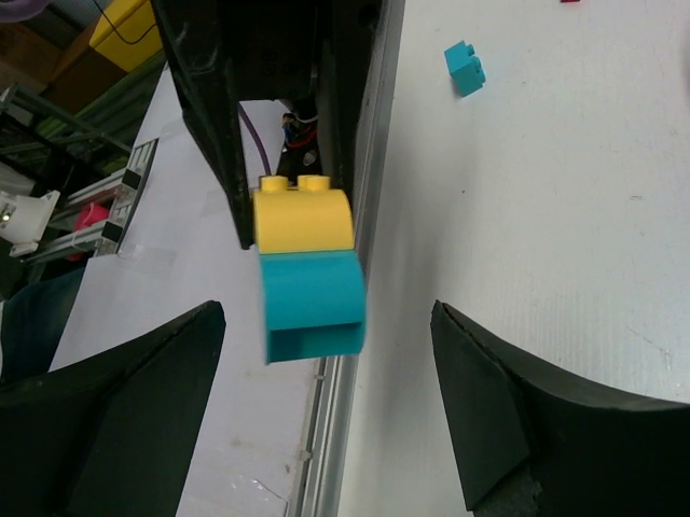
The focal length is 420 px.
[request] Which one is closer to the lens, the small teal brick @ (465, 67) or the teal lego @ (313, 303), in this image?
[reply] teal lego
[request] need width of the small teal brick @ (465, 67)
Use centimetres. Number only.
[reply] 2.7
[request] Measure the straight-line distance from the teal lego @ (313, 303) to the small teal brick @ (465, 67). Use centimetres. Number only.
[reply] 31.8
